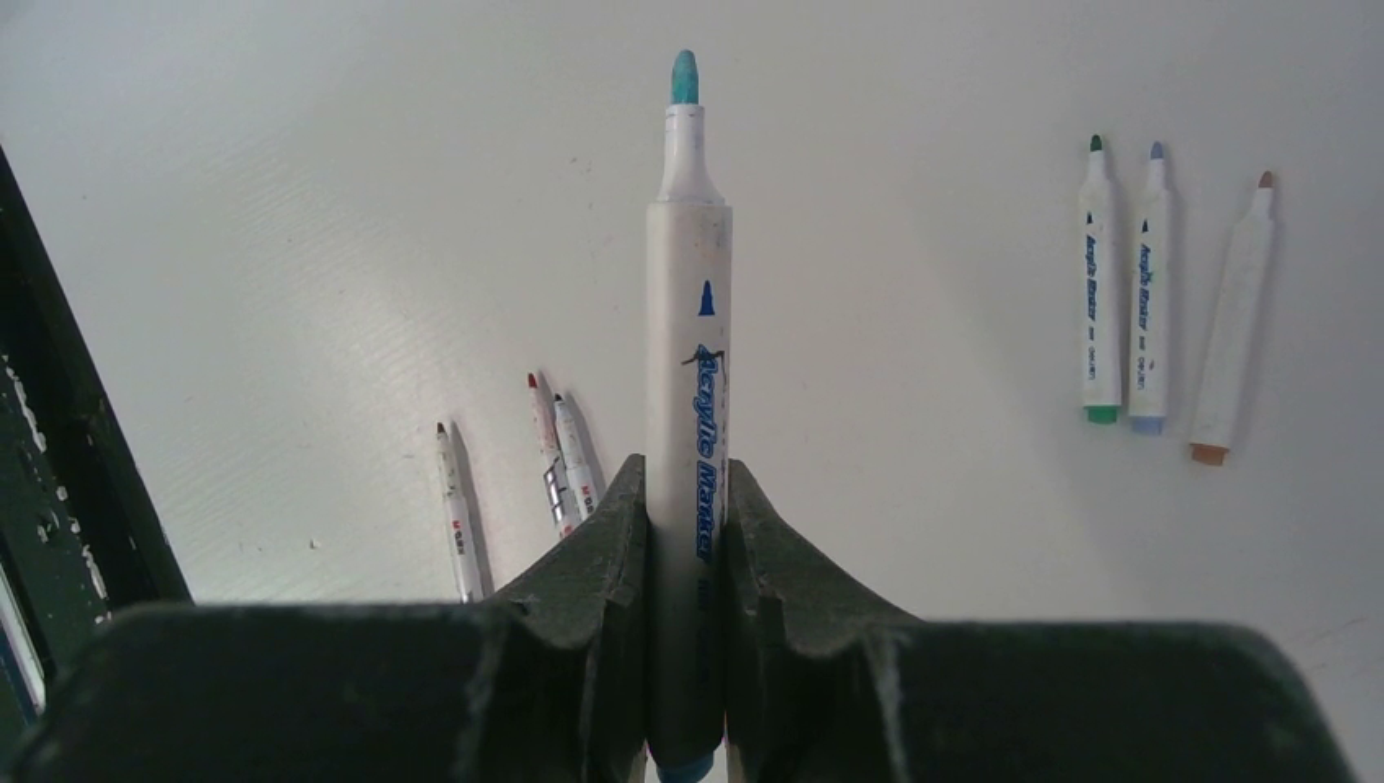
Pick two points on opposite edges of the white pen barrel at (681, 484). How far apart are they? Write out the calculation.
Actual size: about 1.2 cm
Endpoints: (645, 484), (725, 484)
Size in the image = 725 - 645 = 80 px
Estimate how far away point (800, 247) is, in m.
0.294
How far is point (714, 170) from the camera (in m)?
0.300
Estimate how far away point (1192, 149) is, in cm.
27.1
